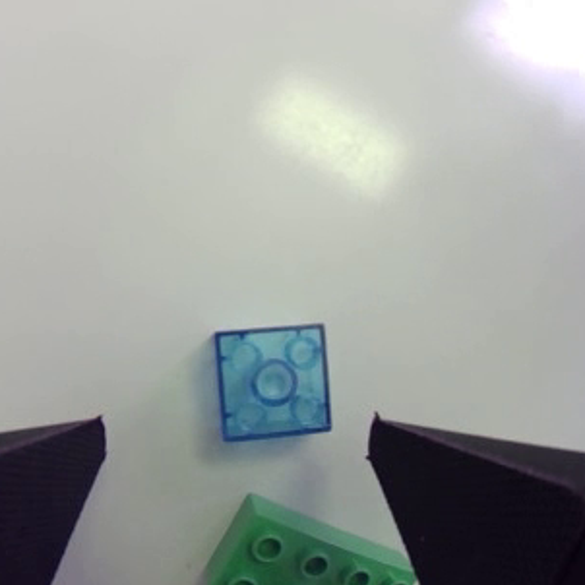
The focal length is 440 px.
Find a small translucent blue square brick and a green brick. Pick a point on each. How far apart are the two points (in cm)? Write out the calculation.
Small translucent blue square brick: pixel (268, 359), depth ≈ 12.1 cm
Green brick: pixel (295, 568), depth ≈ 11.6 cm
Gap across the image ≈ 6.5 cm
Depth gap = 12.1 − 11.6 = 0.5 cm
Straight-line distance = √(gap across the image² + depth gap²) = √(6.5² + 0.5²) = 6.5 cm
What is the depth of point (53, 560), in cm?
8.1
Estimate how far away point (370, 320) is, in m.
0.141
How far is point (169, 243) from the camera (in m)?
0.139
